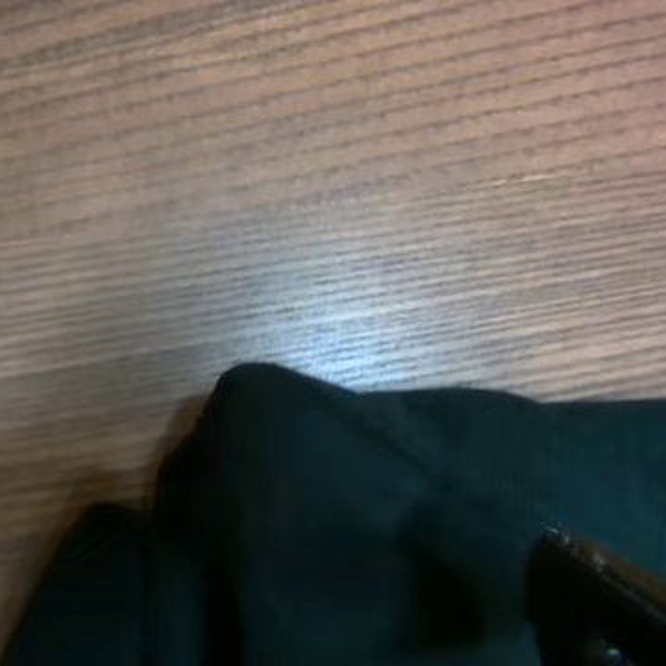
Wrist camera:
To center on the black garment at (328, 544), the arm must translate right.
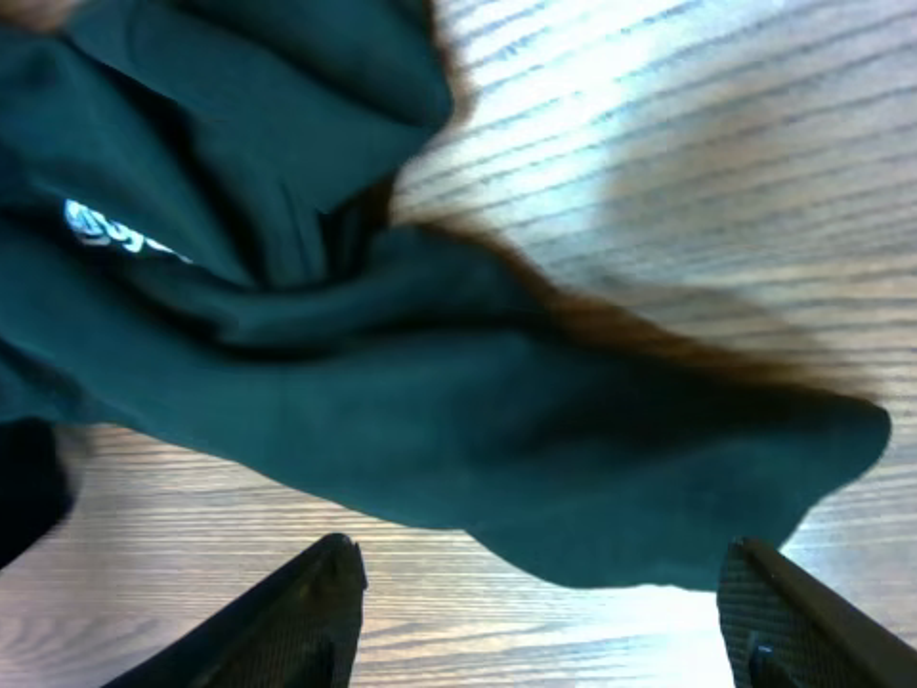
To center on the black garment at (325, 350), the arm must translate left.
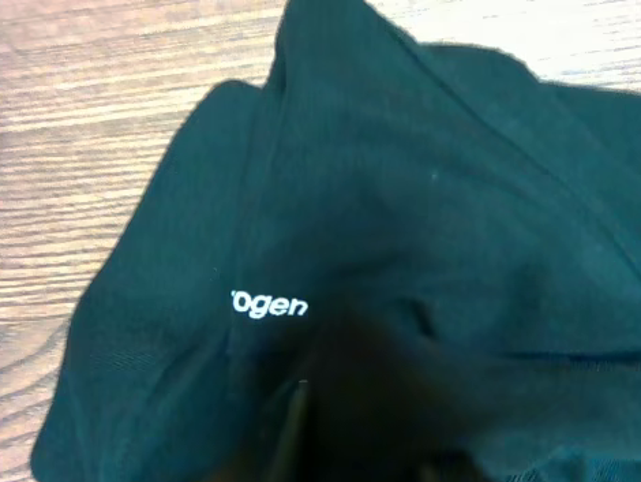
To center on the black garment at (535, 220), the arm must translate right.
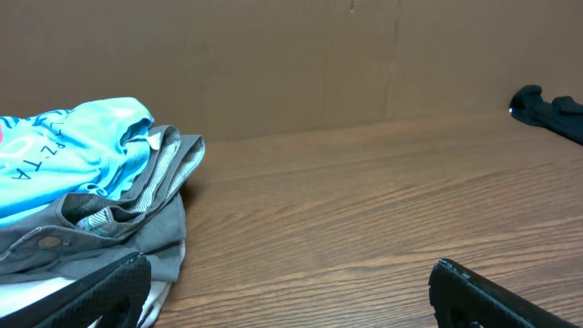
To center on the grey fabric at (49, 250), the arm must translate left.
